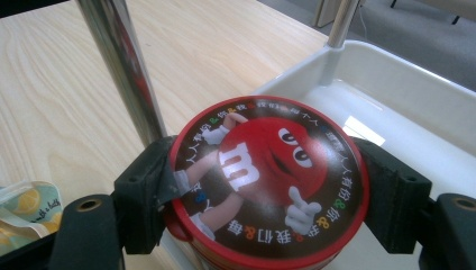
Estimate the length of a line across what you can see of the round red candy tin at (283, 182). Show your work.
True span ≈ 6.0 cm
Edges: (177, 182), (367, 182)
Span in pixels = 367 − 177 = 190 px
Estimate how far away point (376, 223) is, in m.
0.08
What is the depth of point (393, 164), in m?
0.07
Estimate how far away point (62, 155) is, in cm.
21.2
